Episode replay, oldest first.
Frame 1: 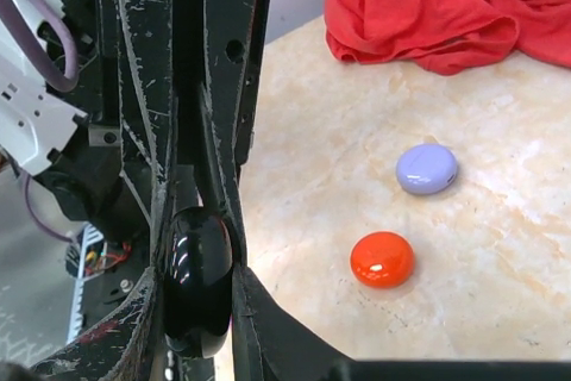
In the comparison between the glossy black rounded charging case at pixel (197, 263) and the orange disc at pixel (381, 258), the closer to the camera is the glossy black rounded charging case.
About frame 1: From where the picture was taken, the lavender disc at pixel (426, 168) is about 39.5 centimetres away.
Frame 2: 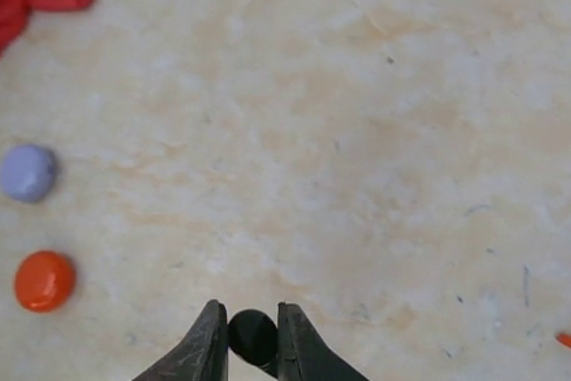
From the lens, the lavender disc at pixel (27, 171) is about 43.4 centimetres away.
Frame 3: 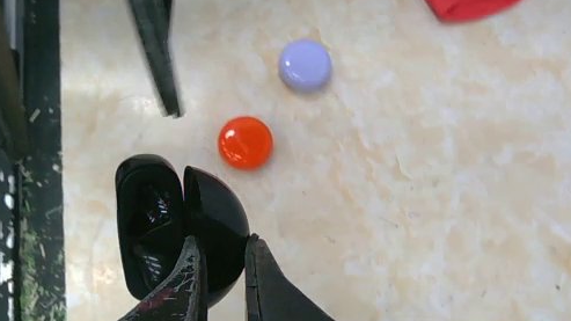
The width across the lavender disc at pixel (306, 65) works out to 4.9 centimetres.
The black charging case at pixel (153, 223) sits 15.2 centimetres from the camera.
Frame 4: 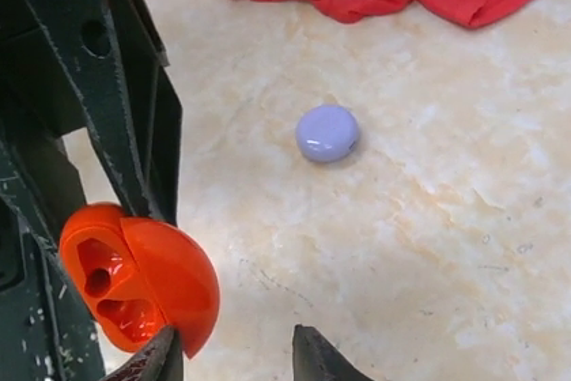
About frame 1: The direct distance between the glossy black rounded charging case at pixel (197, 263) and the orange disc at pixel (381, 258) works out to 26.9 centimetres.
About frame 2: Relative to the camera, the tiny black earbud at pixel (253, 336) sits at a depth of 14.0 centimetres.
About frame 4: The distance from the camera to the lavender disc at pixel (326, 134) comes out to 41.6 centimetres.
